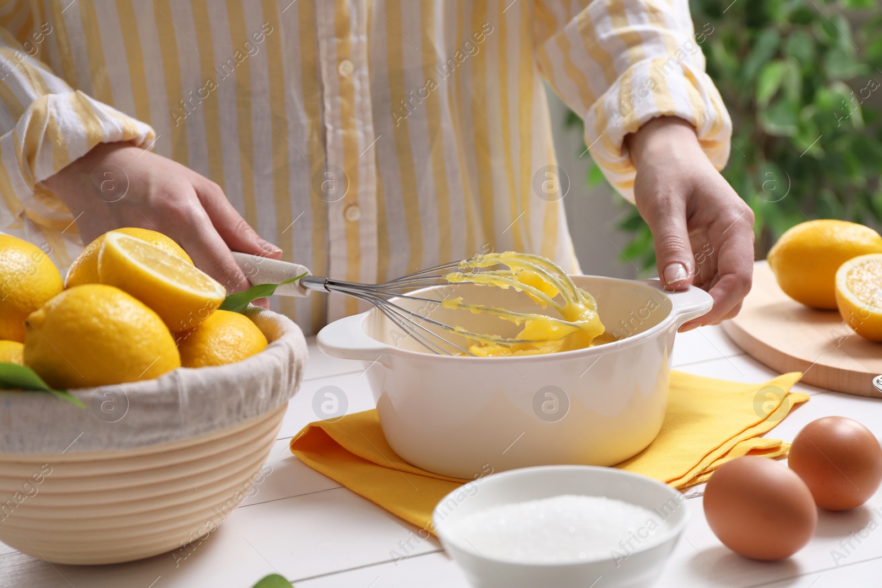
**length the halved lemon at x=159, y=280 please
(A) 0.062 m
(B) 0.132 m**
A

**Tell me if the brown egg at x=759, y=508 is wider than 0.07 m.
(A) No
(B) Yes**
A

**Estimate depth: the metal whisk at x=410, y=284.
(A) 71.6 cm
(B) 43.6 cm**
A

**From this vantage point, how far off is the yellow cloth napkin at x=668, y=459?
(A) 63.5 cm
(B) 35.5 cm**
A

